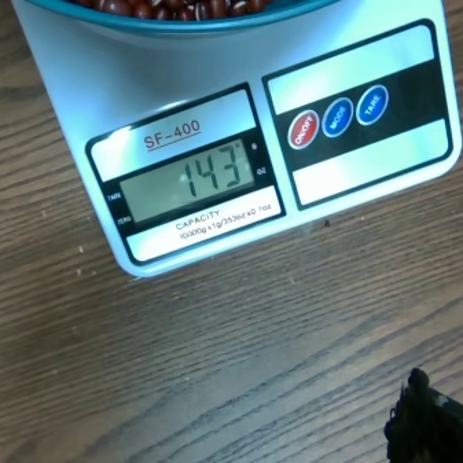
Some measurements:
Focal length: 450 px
Prompt: How should the TCP move vertically in its camera image, up or down, to point straight at the scale at (362, 158)? Reply in plain English.
Response: In the picture, up.

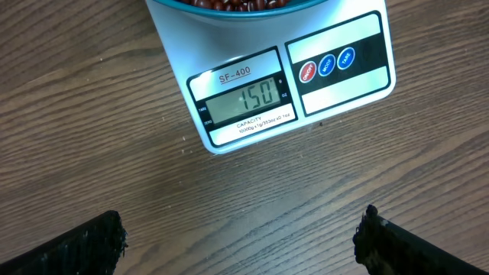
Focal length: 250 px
Prompt: How should the TCP move vertically in its camera image, up or down, to point straight at the scale at (283, 84)? Reply in plain English.
Response: In the picture, up.

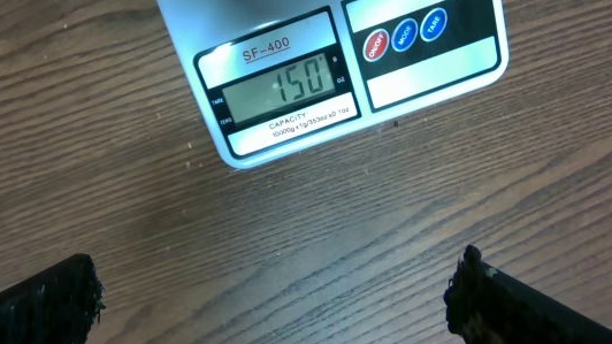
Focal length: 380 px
Prompt: How should the TCP move vertically in its camera image, up or down, to point straight at the display at (281, 84)? Reply in plain English.
Response: In the picture, up.

